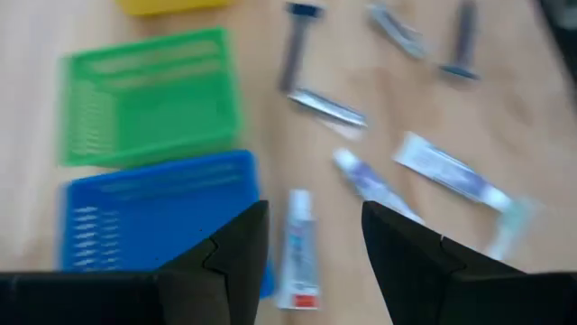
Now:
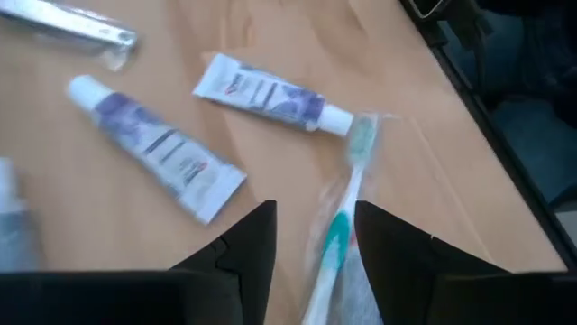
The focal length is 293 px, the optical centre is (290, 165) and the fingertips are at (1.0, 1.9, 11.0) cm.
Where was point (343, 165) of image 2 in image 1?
[494, 230]
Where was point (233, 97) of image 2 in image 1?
[421, 167]
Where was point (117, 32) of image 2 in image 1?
[355, 116]
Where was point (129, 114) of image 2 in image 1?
[368, 176]
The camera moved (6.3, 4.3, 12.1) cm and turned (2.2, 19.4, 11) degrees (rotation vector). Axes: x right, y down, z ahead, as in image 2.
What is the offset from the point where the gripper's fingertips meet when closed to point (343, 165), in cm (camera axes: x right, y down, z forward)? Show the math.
Same point in image 1: (494, 230)
Lens distortion: small
With the camera's turn undone = (494, 230) rotated by (-2.2, -19.4, -11) degrees = (380, 205)
Shift in y = 205 - 165 = 40 px
Pixels from centre = 205 - 165 = 40 px
Depth = (focal length * move down - pixels from centre * move ahead) / shift = (293 * 4.3 - 40 * 12.1) / 40 = (1259.9 - 484) / 40 = 775.9 / 40 = 19.4 cm
Right of the camera = (x - centre x) * depth / focal length = (343 - 290) * 19.4 / 293 = 3.5 cm
Down from the camera = (y - centre y) * depth / focal length = (165 - 165) * 19.4 / 293 = 0.0 cm
Offset = (right, down, depth) - fingertips = (3.5, 0.0, 19.4) - (1.0, 1.9, 11.0) = (2.5, -1.9, 8.4) cm
Is that point where the fingertips would close? no
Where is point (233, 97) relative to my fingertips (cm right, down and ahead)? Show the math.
Same point in image 1: (421, 167)
Lens distortion: small
With the camera's turn undone = (421, 167) rotated by (-2.2, -19.4, -11) degrees = (314, 164)
Shift in x = 314 - 233 = 81 px
Pixels from centre = 314 - 290 = 24 px
Depth = (focal length * move right - pixels from centre * move ahead) / shift = (293 * 6.3 - 24 * 12.1) / 81 = (1845.9 - 290.4) / 81 = 1555.5 / 81 = 19.2 cm
Right of the camera = (x - centre x) * depth / focal length = (233 - 290) * 19.2 / 293 = -3.7 cm
Down from the camera = (y - centre y) * depth / focal length = (97 - 165) * 19.2 / 293 = -4.5 cm
Offset = (right, down, depth) - fingertips = (-3.7, -4.5, 19.2) - (1.0, 1.9, 11.0) = (-4.7, -6.4, 8.2) cm
Is that point where the fingertips would close? no
